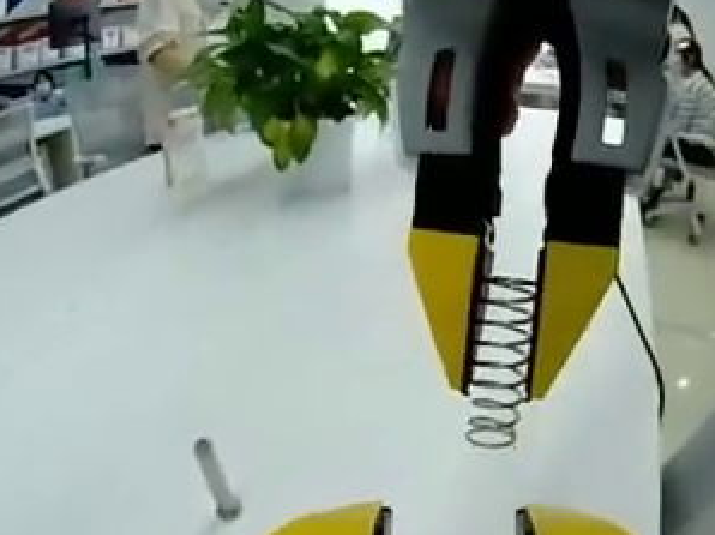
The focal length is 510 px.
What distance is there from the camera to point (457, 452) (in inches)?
12.46

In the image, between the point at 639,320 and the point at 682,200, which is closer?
the point at 639,320

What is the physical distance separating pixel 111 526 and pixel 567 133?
0.331m

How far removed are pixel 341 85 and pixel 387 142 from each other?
1.622ft

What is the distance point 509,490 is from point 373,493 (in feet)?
0.278

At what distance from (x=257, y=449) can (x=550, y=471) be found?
197 millimetres

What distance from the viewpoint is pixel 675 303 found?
6.459 feet

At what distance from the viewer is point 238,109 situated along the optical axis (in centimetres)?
77.8

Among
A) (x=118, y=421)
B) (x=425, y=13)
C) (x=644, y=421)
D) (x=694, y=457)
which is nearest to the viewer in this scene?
(x=425, y=13)

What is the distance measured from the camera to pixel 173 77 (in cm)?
142.0

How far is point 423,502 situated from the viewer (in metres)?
0.282

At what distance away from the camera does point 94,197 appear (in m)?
0.975

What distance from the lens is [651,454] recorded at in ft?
0.936

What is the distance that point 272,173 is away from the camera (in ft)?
3.298

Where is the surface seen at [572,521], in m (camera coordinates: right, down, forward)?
(0.042, 0.054, 0.089)

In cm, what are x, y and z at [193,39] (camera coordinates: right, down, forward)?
(-54.0, -69.5, 141.5)

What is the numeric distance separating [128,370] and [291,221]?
37.3 cm

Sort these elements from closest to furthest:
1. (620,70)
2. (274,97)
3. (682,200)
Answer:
(620,70) → (274,97) → (682,200)

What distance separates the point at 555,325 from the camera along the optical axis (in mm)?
130

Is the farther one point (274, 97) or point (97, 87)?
point (97, 87)

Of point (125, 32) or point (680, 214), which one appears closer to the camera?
point (680, 214)

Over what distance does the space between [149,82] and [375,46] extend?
1064mm

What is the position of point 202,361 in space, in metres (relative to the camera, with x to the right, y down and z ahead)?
(-0.141, 0.081, 0.435)
